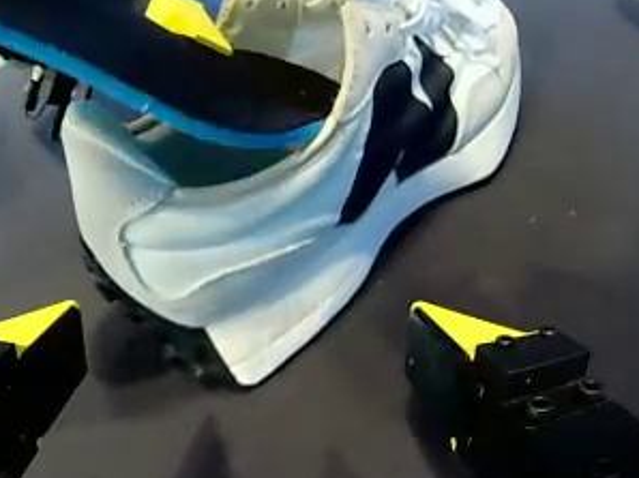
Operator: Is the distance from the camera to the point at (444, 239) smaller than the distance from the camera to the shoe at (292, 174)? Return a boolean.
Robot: False
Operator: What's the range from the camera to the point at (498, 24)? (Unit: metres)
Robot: Approximately 0.219m.
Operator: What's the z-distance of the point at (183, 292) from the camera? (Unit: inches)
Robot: Approximately 6.1in.
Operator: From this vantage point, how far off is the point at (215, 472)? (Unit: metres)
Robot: Approximately 0.164m.
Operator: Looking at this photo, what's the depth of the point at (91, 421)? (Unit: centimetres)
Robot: Approximately 18.7cm.
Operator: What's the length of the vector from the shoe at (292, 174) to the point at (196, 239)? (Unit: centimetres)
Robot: Approximately 3.9cm.
